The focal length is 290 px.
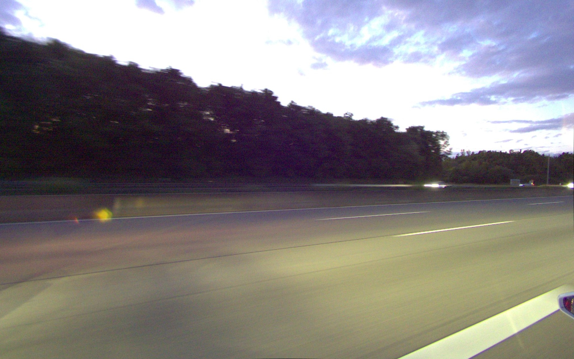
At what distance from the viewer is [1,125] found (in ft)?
97.6

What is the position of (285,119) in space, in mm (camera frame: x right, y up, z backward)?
(-606, 8512, -41721)

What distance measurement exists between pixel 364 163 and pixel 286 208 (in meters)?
41.0

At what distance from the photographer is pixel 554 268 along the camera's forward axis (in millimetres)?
5235

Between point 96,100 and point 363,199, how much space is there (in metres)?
29.1

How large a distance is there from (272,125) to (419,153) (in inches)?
1444

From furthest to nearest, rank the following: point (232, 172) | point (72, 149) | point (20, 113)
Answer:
1. point (232, 172)
2. point (72, 149)
3. point (20, 113)

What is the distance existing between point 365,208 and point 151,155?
2786cm

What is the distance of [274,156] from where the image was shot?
42455mm

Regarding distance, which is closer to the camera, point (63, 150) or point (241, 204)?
point (241, 204)

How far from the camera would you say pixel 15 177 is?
28608 mm

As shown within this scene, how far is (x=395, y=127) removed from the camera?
6012 cm

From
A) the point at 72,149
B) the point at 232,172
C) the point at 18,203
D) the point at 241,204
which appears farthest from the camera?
the point at 232,172

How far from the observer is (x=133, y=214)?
37.9 ft

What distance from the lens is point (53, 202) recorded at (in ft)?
34.2

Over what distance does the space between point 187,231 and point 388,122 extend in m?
56.7

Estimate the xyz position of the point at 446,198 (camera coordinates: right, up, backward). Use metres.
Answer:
(12.02, -1.26, -22.50)

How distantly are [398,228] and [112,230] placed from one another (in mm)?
8472

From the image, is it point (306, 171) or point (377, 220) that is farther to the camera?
point (306, 171)

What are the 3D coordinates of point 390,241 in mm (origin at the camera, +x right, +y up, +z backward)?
(2509, -1418, -7262)

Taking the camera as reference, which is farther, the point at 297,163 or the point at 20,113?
the point at 297,163

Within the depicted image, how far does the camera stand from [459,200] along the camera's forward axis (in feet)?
74.0

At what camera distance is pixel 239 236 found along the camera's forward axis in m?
7.66
